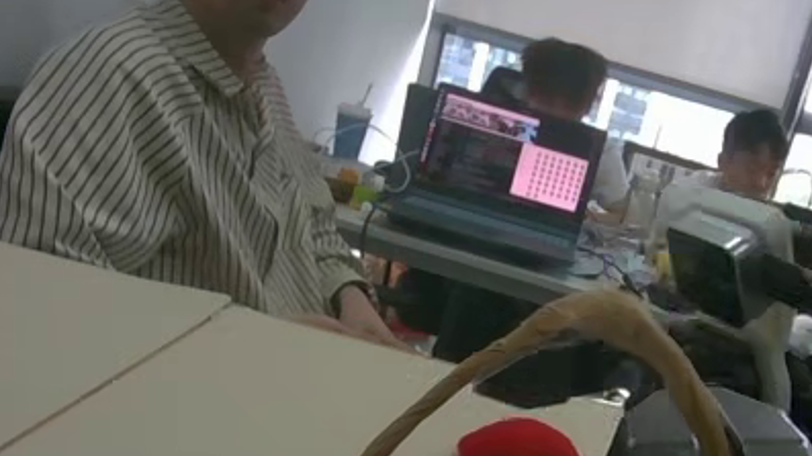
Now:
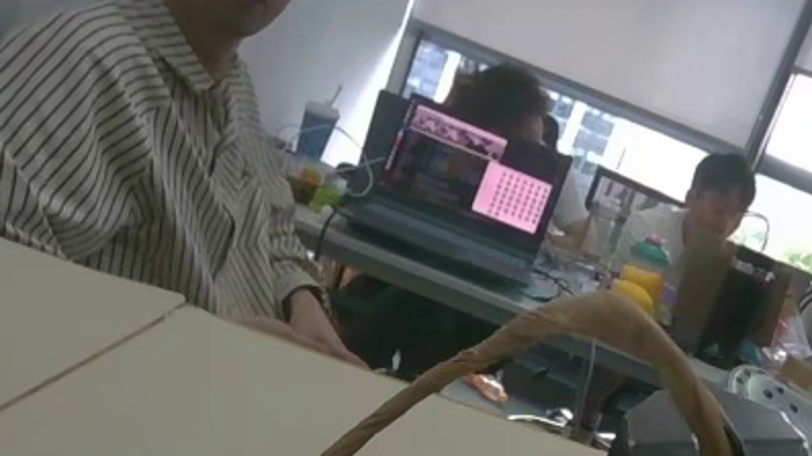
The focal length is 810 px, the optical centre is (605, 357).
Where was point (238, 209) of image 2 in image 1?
[280, 211]
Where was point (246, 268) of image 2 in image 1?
[293, 269]
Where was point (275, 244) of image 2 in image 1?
[318, 243]
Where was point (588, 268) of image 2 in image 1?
[632, 242]
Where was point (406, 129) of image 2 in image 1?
[437, 119]
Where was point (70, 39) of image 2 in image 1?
[100, 56]
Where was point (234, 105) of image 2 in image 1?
[266, 106]
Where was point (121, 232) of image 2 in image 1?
[168, 242]
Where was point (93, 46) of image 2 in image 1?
[122, 59]
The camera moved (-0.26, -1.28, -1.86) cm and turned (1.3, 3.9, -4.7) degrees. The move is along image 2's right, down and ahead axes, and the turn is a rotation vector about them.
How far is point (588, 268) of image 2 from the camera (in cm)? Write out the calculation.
In image 1: (632, 242)
Lens distortion: small
Corrected for the turn = (632, 242) rotated by (-1.3, -3.9, 4.7) degrees = (585, 261)
Shift in y = 261 - 268 = -7 px, too small to triangulate
Depth ≈ 150.0 cm
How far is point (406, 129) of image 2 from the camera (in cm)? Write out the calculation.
In image 1: (437, 119)
Lens distortion: small
Corrected for the turn = (437, 119) rotated by (-1.3, -3.9, 4.7) degrees = (400, 120)
Shift in y = 120 - 129 = -9 px, too small to triangulate
Depth ≈ 122.7 cm
